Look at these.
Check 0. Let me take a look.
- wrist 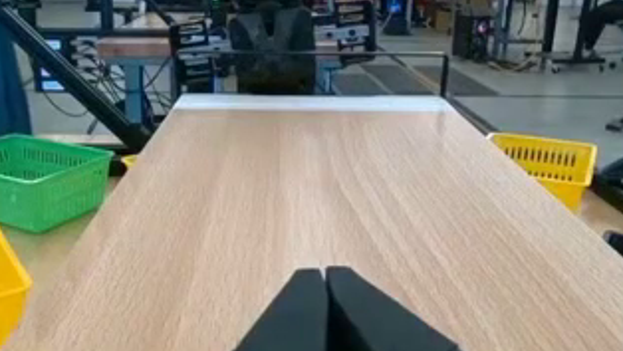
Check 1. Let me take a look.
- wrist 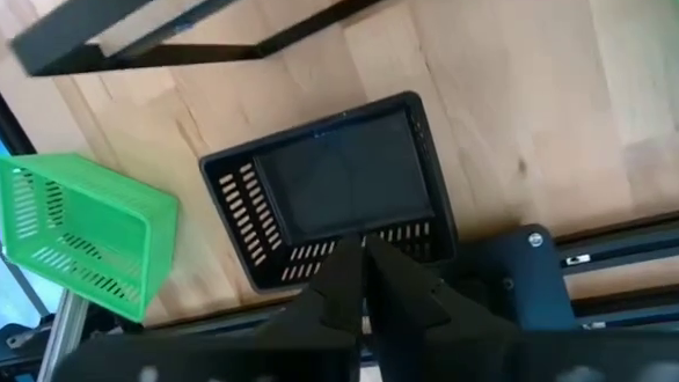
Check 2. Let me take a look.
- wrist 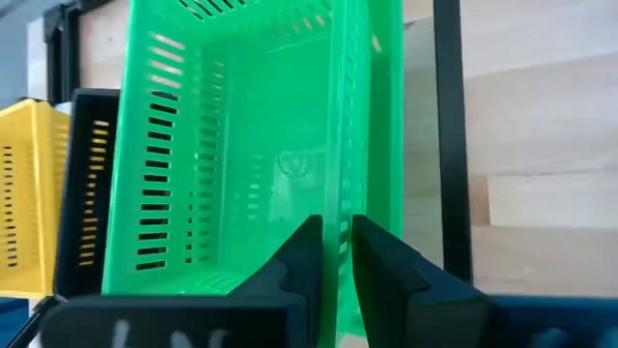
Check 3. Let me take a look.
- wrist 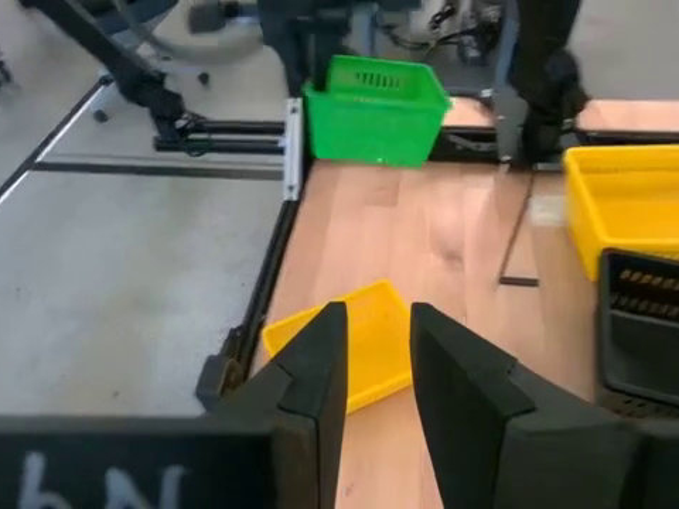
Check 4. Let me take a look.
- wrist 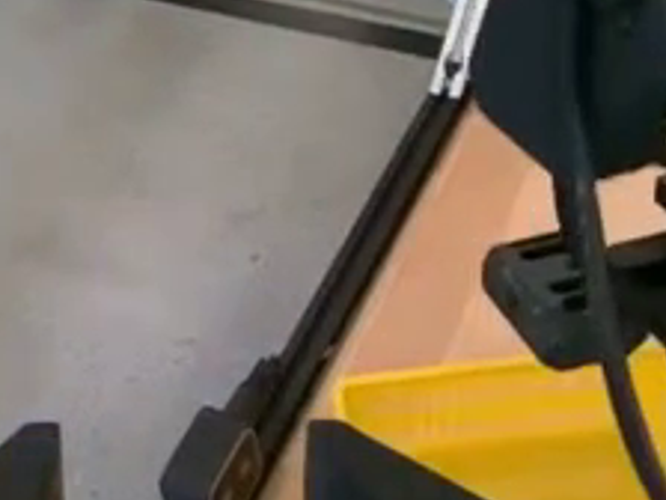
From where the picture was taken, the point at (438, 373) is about 45.7 cm away.
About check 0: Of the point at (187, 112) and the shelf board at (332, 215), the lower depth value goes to the shelf board at (332, 215).
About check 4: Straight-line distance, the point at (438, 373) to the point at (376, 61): 163.3 cm.
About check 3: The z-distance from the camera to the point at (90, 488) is 3.5 cm.
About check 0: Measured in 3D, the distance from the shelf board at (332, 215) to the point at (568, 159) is 54.1 cm.
